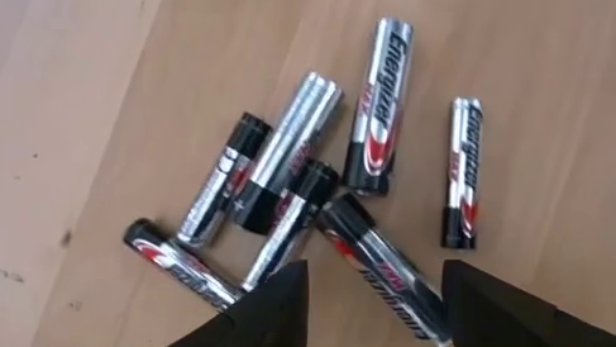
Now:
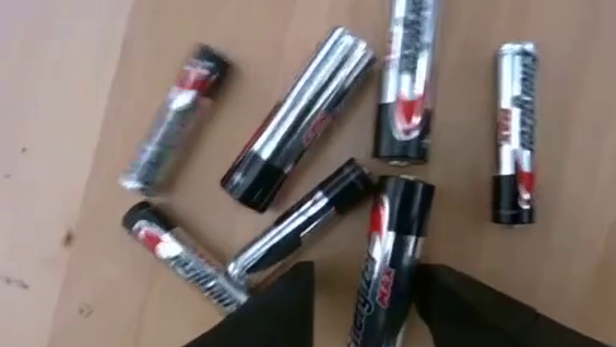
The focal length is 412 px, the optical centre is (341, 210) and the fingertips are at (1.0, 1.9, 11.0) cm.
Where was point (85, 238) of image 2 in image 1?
[82, 239]
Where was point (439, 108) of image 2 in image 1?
[400, 149]
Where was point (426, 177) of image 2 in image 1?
[385, 209]
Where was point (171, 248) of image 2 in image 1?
[168, 260]
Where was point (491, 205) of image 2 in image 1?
[441, 232]
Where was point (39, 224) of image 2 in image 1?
[40, 223]
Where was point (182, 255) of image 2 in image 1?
[178, 265]
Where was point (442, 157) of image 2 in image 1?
[399, 193]
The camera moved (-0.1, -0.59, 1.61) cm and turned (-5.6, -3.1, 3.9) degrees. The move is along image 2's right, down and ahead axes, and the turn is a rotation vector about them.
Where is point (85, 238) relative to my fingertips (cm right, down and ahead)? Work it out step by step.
Same point in image 1: (82, 239)
Lens distortion: small
Corrected for the turn = (82, 239) rotated by (5.6, 3.1, -3.9) degrees = (114, 215)
Disparity in x = 114 - 85 = 29 px
Pixels from centre = 114 - 341 = -227 px
Depth = (focal length · move right - pixels from centre · move ahead) / disparity = (412 · (-0.1) - (-227) · 1.61) / 29 = (-41.2 - (-365.47)) / 29 = 324.27 / 29 = 11.2 cm
Right of the camera = (x - centre x) · depth / focal length = (85 - 341) · 11.2 / 412 = -7.0 cm
Down from the camera = (y - centre y) · depth / focal length = (238 - 210) · 11.2 / 412 = 0.8 cm
From the fingertips = (right, down, depth) - fingertips = (-7.0, 0.8, 11.2) - (1.0, 1.9, 11.0) = (-8.0, -1.1, 0.2) cm
Would the fingertips close on that exact spot? no
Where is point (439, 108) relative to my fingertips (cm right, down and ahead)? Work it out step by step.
Same point in image 1: (400, 149)
Lens distortion: small
Corrected for the turn = (400, 149) rotated by (5.6, 3.1, -3.9) degrees = (419, 102)
Disparity in x = 419 - 439 = -20 px
Pixels from centre = 419 - 341 = 78 px
Depth = (focal length · move right - pixels from centre · move ahead) / disparity = (412 · (-0.1) - 78 · 1.61) / (-20) = (-41.2 - 125.58) / (-20) = -166.78 / (-20) = 8.3 cm
Right of the camera = (x - centre x) · depth / focal length = (439 - 341) · 8.3 / 412 = 2.0 cm
Down from the camera = (y - centre y) · depth / focal length = (108 - 210) · 8.3 / 412 = -2.1 cm
From the fingertips = (right, down, depth) - fingertips = (2.0, -2.1, 8.3) - (1.0, 1.9, 11.0) = (1.0, -4.0, -2.7) cm
Would the fingertips close on that exact spot? no
